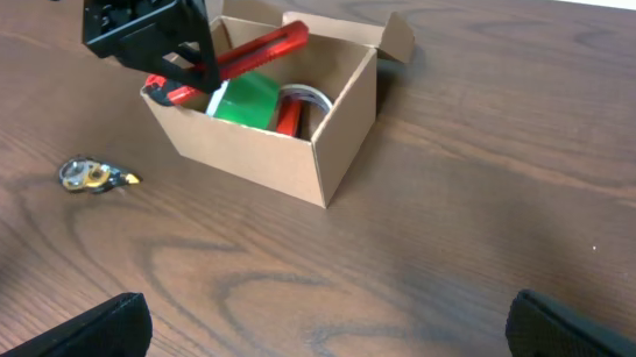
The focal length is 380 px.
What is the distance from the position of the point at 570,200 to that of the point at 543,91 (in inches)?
6.11

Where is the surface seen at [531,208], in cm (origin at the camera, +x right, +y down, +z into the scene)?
(20.3, 2.9, 35.2)

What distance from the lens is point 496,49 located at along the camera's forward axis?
0.50 metres

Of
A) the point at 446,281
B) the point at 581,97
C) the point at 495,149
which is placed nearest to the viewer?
the point at 446,281

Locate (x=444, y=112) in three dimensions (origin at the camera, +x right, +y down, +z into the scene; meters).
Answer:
(0.148, -0.077, 0.439)

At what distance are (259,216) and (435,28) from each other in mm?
376

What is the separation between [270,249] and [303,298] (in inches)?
2.31

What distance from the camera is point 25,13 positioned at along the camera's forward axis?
2.344ft

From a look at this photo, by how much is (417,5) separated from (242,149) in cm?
39.6

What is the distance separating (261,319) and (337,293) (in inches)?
2.68

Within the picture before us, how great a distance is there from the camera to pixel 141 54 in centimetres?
23.3

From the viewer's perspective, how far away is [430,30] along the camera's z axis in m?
0.54

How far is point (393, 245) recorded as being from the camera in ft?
1.14

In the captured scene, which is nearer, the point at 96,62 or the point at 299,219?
the point at 299,219

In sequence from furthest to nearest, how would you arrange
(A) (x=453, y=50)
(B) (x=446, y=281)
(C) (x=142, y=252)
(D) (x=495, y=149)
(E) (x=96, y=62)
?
(E) (x=96, y=62) → (A) (x=453, y=50) → (D) (x=495, y=149) → (C) (x=142, y=252) → (B) (x=446, y=281)

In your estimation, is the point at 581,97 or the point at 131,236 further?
the point at 581,97

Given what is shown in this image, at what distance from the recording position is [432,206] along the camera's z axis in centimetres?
36.6

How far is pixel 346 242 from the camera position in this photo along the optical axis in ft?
1.16

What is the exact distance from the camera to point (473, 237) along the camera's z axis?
341mm

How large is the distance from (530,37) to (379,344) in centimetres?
45.1

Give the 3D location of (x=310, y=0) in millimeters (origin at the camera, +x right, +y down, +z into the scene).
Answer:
(-12, -292, 623)

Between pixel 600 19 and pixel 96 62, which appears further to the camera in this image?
pixel 96 62

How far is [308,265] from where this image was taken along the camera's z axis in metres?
0.34
